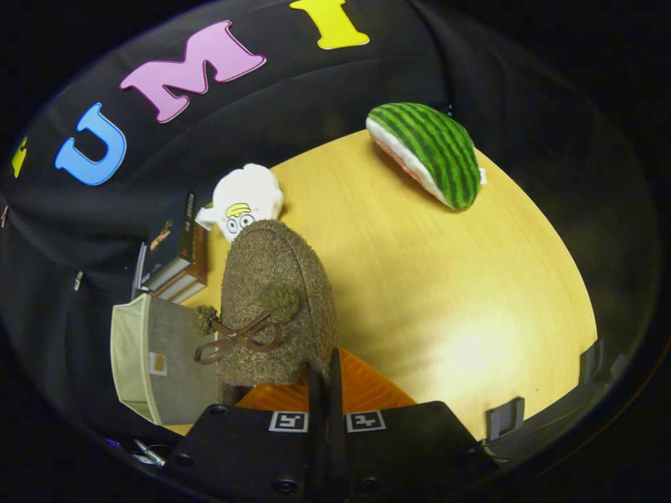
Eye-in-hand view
Query: Locate the yellow wooden table and estimate the distance from the camera (cm). If something is missing from the image, reply "N/A".
Result: (454, 279), 29.0 centimetres
